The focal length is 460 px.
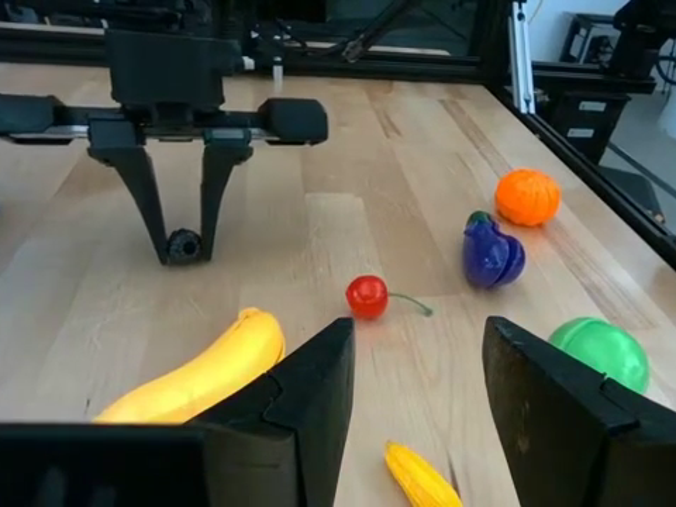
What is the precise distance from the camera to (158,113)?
26.6 centimetres

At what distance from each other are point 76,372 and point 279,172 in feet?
0.763

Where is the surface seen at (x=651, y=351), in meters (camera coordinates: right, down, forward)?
(0.193, 0.060, 0.263)

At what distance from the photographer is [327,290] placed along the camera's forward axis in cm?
29.4

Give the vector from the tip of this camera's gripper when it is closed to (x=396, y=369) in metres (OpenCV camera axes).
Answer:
(0.012, 0.043, 0.136)

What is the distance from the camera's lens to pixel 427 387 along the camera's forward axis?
236 millimetres

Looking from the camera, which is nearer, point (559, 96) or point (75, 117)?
point (75, 117)

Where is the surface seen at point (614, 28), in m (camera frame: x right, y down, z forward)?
(0.427, -0.347, 0.666)

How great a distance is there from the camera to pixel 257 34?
613 mm

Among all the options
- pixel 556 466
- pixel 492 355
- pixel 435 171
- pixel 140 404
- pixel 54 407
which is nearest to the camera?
pixel 556 466

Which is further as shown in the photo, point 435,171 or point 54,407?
point 435,171

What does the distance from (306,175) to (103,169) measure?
0.168 metres

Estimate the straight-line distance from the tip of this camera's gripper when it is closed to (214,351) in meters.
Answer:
0.129

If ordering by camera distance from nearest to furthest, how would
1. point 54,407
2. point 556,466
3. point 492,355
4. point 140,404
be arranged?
point 556,466, point 492,355, point 140,404, point 54,407

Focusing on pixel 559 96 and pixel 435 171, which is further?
pixel 559 96

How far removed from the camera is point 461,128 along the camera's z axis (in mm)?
523

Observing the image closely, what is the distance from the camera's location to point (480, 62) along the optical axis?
65.1 cm

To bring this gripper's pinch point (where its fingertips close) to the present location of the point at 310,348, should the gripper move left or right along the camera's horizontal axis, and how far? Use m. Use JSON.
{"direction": "left", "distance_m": 0.025}

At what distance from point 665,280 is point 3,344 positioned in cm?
42.4

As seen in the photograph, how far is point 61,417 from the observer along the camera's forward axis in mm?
217

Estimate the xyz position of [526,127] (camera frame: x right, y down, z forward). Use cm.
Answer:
(23.3, -15.6, 54.5)

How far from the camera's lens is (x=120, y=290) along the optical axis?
284 millimetres

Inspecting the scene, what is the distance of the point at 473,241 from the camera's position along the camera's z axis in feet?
0.990

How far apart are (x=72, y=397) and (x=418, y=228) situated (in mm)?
245

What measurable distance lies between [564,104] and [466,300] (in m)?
0.537

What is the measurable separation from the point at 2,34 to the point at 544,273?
70.0cm

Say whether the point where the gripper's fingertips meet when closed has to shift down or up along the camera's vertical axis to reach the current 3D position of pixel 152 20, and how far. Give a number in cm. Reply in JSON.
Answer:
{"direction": "up", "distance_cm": 15.2}
